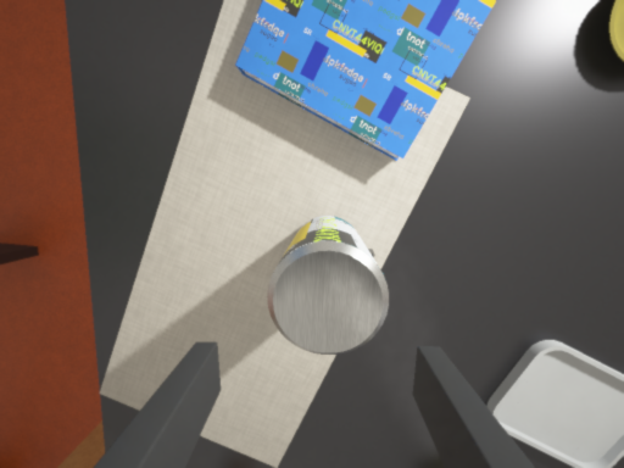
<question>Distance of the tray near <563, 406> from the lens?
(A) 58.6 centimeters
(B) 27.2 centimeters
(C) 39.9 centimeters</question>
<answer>B</answer>
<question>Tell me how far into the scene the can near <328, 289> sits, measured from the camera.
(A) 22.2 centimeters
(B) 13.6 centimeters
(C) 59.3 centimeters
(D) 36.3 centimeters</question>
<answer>B</answer>
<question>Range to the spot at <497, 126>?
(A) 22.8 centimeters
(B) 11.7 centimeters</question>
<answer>A</answer>
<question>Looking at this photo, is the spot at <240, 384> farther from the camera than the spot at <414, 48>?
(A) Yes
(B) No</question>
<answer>A</answer>
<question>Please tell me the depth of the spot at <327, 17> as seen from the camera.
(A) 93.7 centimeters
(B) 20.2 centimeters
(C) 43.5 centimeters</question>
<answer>B</answer>
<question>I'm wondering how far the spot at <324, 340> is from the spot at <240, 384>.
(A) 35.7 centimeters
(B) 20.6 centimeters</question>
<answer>B</answer>
